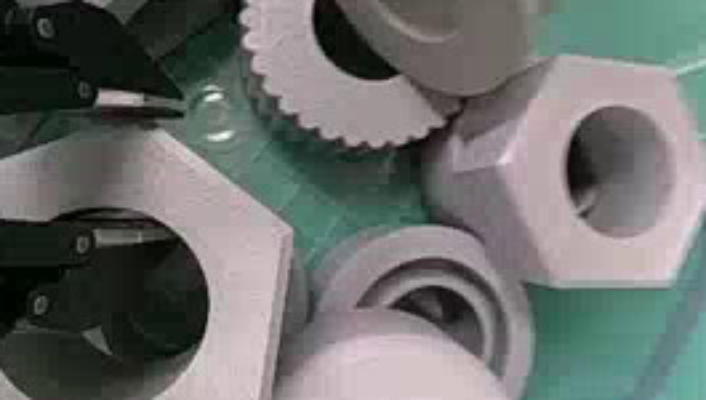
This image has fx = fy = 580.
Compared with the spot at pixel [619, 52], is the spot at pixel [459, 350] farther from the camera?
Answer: No
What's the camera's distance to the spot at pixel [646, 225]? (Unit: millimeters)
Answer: 214
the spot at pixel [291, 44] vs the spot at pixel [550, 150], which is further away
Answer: spot at pixel [291, 44]
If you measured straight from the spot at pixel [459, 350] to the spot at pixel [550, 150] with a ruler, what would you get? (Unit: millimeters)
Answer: 77
